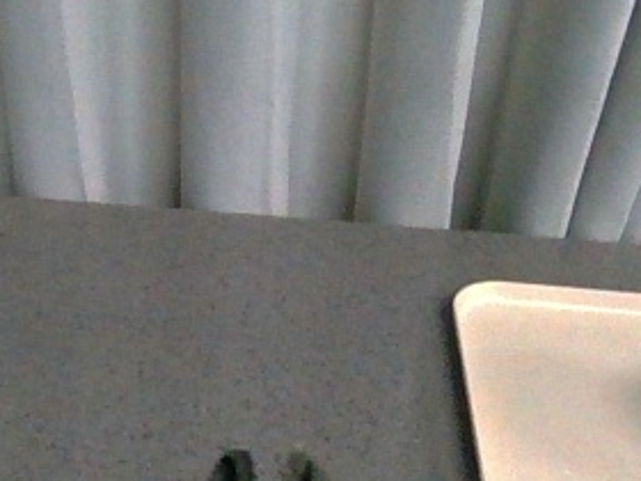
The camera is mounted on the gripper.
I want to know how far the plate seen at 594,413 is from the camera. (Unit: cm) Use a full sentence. The distance from the camera to the plate seen at 594,413 is 51.3 centimetres.
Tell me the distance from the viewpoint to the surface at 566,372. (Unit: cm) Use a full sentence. The range from the camera to the surface at 566,372 is 54.5 centimetres.
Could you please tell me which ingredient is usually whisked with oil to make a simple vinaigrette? Vinegar
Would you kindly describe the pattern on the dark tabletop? Fine speckles
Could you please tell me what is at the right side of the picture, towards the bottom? A pale, shallow tray
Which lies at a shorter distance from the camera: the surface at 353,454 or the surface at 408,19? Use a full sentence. Out of the surface at 353,454 and the surface at 408,19, closest to the camera is the surface at 353,454.
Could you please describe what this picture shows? A pale tray with rounded corners sits on a dark grey speckled surface in front of a pleated grey curtain, with the dark tips of a gripper just visible at the bottom edge.
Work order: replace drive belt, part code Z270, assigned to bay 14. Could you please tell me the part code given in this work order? The part code is Z270.
